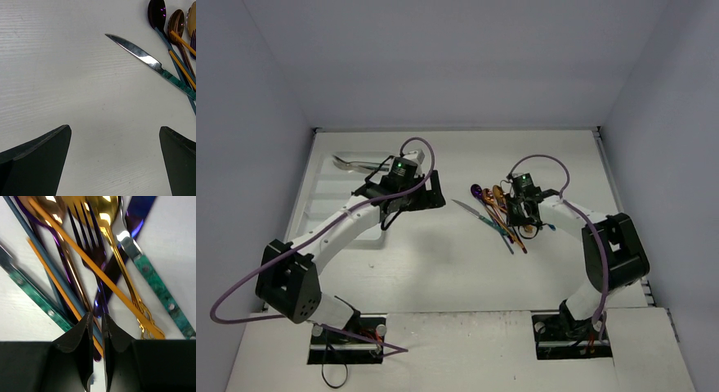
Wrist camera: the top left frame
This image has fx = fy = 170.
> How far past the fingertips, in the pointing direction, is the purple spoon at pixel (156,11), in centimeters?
21.0 cm.
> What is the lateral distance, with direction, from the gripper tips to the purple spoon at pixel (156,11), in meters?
Right by 0.060 m.
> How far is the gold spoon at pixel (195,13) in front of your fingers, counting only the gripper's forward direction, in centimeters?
23.9 cm.
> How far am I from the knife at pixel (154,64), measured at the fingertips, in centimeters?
19.3 cm.
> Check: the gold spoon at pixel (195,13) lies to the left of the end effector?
Nope.
